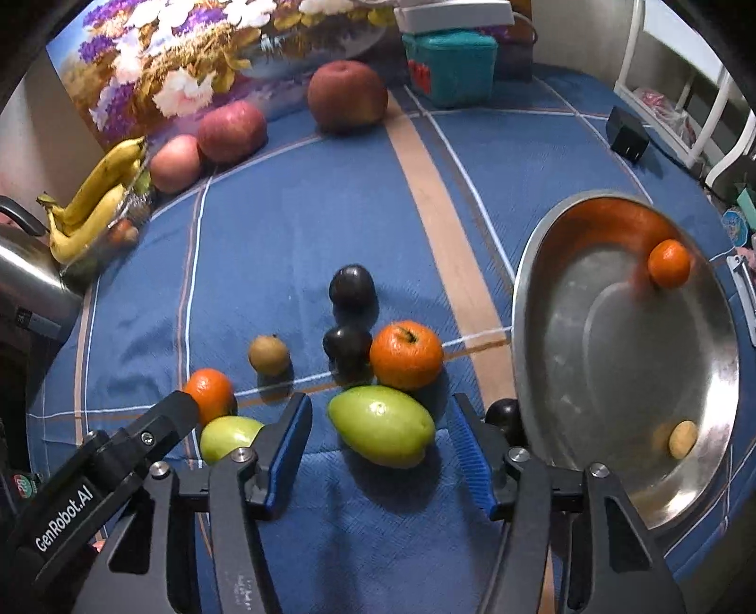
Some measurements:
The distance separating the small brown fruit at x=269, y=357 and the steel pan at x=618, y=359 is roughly 22.1 centimetres.
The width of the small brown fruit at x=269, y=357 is 2.5 centimetres.
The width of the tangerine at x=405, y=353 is 3.7 centimetres.
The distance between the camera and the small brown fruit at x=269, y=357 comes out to 15.5 centimetres.
